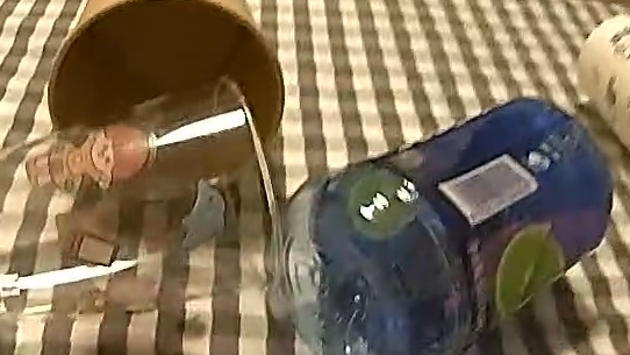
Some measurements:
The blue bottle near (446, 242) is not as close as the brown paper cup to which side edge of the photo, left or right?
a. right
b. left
b. left
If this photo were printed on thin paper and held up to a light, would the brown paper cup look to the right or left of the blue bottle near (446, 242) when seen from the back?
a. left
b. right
b. right
